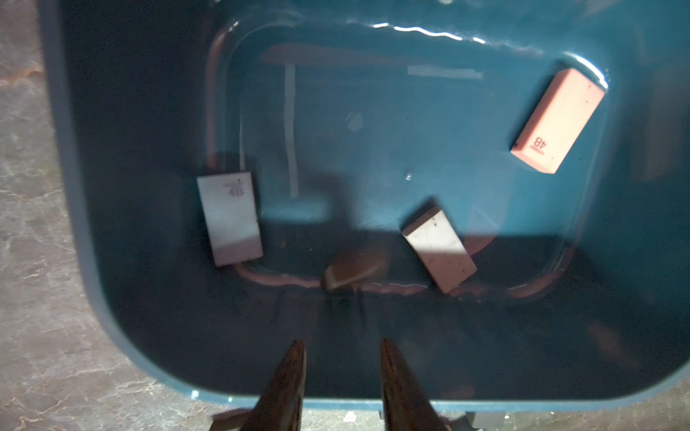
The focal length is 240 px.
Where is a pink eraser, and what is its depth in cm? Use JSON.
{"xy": [571, 99], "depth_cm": 12.5}
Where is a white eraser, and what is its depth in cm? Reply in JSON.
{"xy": [226, 190], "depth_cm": 12.2}
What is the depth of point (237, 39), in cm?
11.5
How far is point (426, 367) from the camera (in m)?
0.109
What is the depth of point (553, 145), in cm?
12.9
